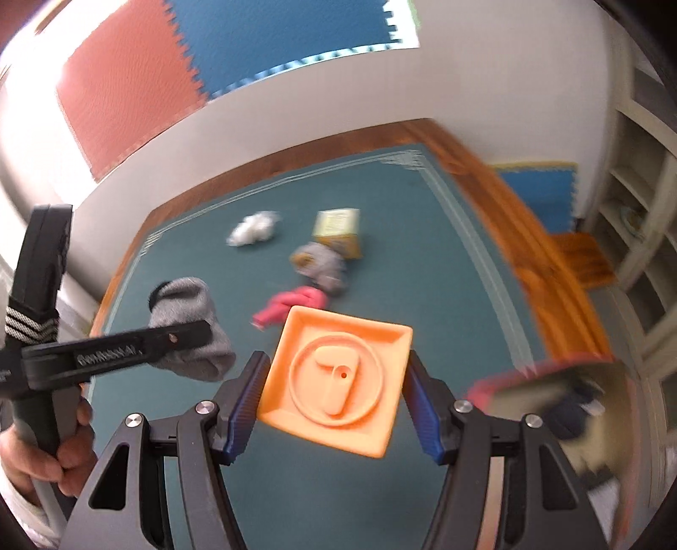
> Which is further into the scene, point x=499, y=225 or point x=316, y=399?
point x=499, y=225
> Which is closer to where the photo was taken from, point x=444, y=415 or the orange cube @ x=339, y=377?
point x=444, y=415
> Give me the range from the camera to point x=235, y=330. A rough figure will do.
13 inches
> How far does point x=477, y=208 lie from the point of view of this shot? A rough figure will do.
13 inches
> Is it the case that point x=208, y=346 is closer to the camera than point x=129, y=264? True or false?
true
